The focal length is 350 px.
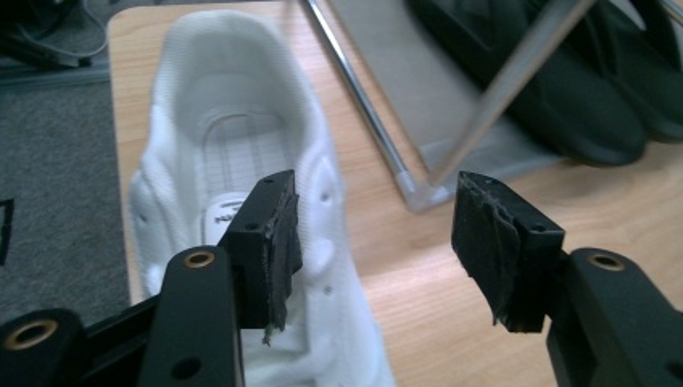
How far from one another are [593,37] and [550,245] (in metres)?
0.308

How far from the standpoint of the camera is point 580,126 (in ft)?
0.837

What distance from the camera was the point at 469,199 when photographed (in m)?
0.096

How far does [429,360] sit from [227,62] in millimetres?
194

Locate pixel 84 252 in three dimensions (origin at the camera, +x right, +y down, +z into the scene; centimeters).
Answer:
(-63.2, 14.4, 85.2)

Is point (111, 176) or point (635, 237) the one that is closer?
point (635, 237)

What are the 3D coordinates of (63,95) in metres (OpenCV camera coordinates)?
(-0.829, -0.291, 1.034)

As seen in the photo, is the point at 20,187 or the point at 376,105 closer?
the point at 376,105

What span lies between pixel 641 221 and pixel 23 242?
1156 millimetres

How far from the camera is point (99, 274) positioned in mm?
835

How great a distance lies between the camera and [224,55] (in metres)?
0.176

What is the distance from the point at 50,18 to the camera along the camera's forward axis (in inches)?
42.44

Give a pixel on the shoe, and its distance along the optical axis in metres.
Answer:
(234, 128), 0.202 metres

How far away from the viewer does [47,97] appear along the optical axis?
1022 millimetres

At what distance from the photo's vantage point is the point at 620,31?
33.9 centimetres

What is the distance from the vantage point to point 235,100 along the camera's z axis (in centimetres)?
19.6

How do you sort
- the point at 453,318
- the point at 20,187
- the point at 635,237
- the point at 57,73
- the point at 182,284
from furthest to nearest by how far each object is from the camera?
the point at 57,73
the point at 20,187
the point at 635,237
the point at 453,318
the point at 182,284

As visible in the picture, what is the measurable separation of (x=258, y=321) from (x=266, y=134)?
0.474ft
